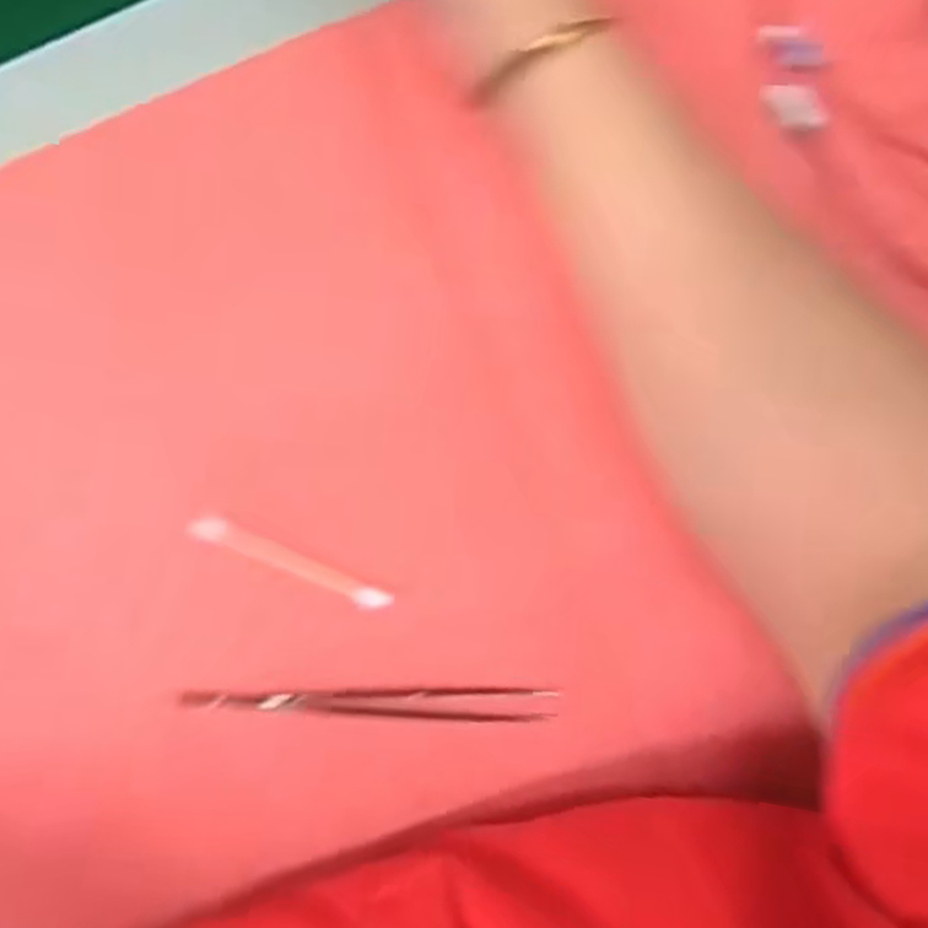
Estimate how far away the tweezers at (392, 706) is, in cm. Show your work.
Opposite edges: (179, 703), (555, 703)
Physical size across the line of sight ≈ 13.3 cm
Size in the image = 555 - 179 = 376 px
Focal length ≈ 930 px
Distance = focal length * physical size / size in the image = 930 * 13.3 / 376 = 32.9 cm
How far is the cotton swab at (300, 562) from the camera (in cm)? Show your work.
Opposite edges: (192, 521), (391, 605)
Physical size across the line of sight ≈ 7.6 cm
Size in the image = sqrt((391 - 192)^2 + (605 - 521)^2) = 216 px
Distance = focal length * physical size / size in the image = 930 * 7.6 / 216 = 32.7 cm
